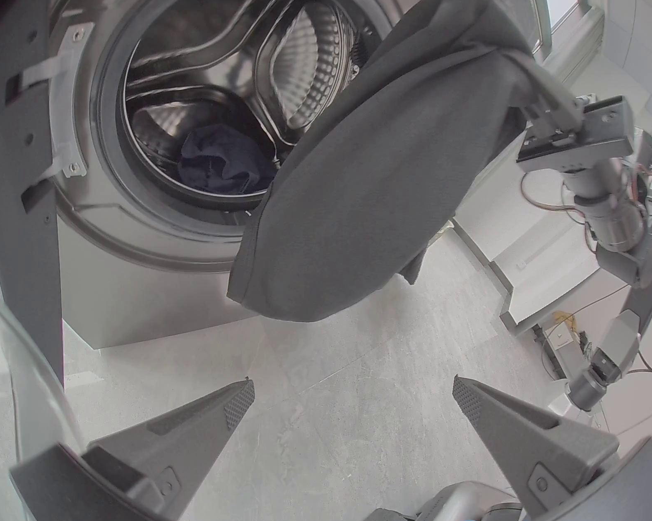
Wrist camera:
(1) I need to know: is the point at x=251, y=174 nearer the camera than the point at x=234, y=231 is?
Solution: Nope.
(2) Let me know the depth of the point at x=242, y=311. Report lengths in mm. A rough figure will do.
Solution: About 490 millimetres.
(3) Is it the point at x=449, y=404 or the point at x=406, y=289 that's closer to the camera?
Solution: Should be the point at x=449, y=404.
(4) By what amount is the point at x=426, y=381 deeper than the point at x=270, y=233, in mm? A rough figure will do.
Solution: The gap is 499 millimetres.
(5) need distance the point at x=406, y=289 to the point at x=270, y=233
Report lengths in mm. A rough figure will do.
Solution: The distance is about 914 millimetres.
